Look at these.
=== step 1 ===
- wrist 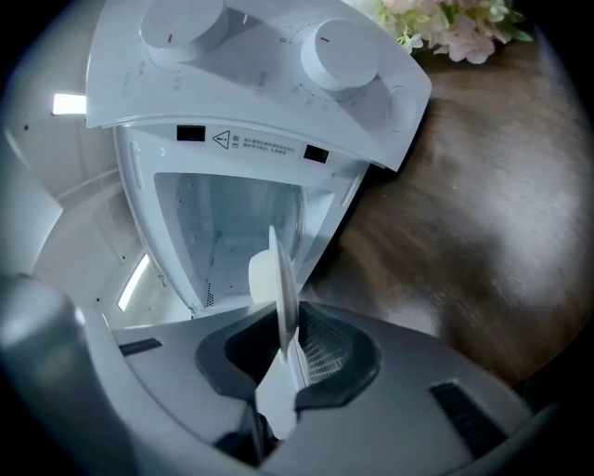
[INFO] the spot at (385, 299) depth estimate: 13.4 cm
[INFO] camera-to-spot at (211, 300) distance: 26.7 cm
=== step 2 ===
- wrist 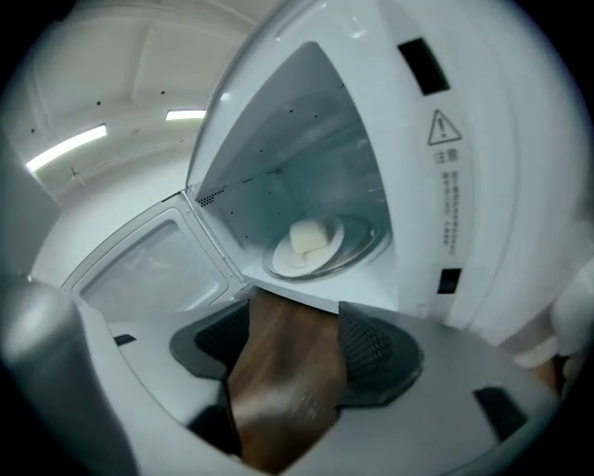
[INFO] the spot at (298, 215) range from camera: 42.9 cm
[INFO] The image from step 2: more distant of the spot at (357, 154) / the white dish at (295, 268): The spot at (357, 154)
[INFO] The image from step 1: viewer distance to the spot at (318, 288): 26.2 cm
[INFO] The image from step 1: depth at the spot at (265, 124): 6.8 cm
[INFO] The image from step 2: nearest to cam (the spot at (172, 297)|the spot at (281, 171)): The spot at (172, 297)
